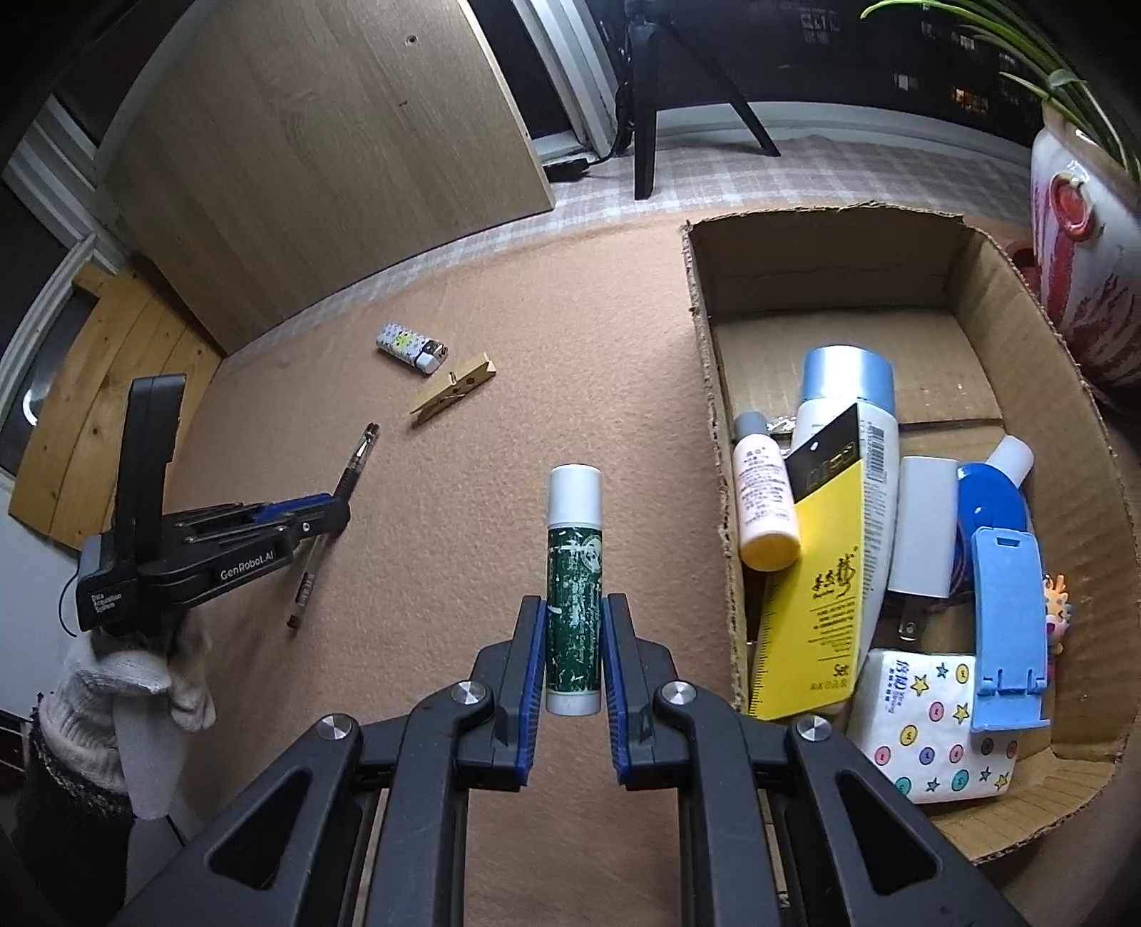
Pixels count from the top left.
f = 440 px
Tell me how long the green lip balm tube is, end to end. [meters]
It measures roughly 0.068 m.
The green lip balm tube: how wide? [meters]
It measures about 0.015 m.
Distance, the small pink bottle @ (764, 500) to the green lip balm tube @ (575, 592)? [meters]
Close to 0.073 m.
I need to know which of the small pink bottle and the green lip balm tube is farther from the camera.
The small pink bottle is more distant.
